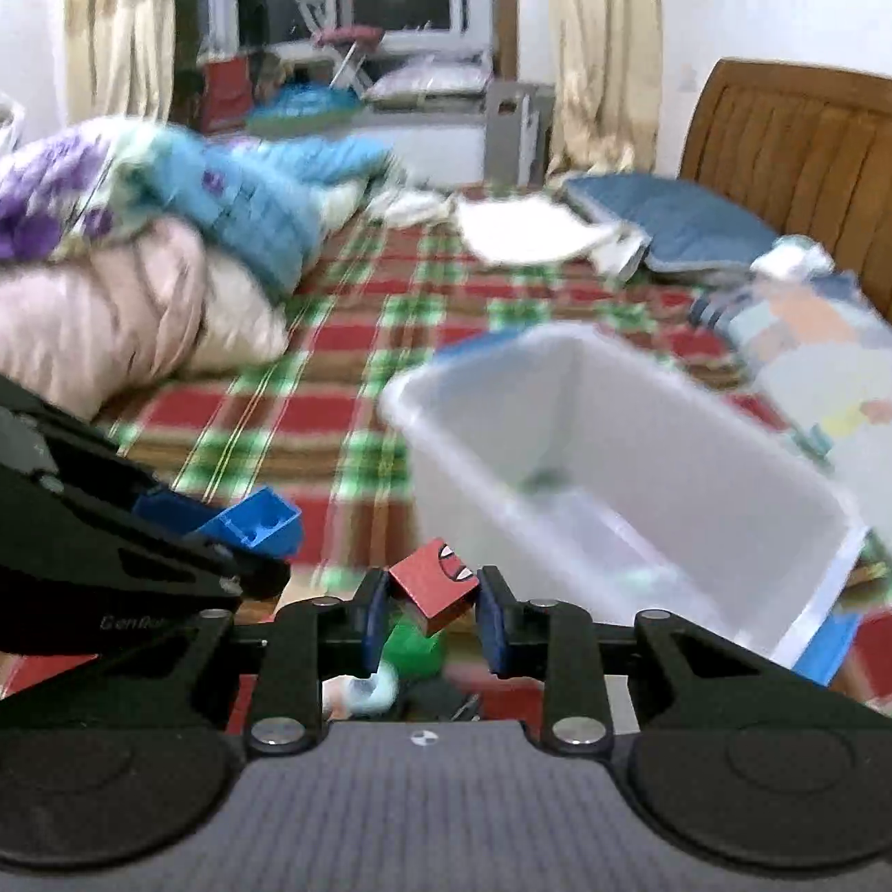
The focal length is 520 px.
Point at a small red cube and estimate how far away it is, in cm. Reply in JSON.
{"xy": [434, 583], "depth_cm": 13.6}
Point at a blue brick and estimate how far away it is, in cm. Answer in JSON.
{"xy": [252, 524], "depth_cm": 18.8}
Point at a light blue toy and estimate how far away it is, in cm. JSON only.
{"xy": [369, 689], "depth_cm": 27.9}
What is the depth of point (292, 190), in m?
0.67
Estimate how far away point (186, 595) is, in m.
0.10
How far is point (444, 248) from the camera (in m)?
0.94
